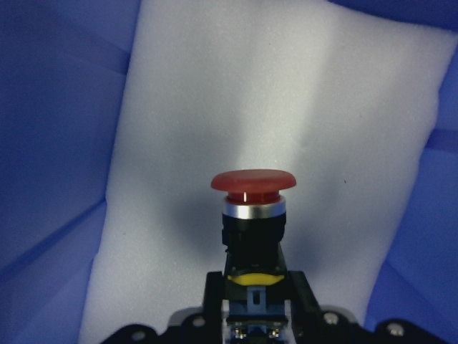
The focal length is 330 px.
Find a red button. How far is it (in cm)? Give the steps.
Location: (248, 186)
Opposite edges: (211, 187), (292, 187)
Size in pixels = 292 - 211 = 81 px
True size ≈ 3.9 cm
Distance from the camera = focal length * true size / size in pixels = 330 * 3.9 / 81 = 15.9 cm
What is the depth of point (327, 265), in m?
0.200
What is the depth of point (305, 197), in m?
0.192
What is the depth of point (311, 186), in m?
0.191
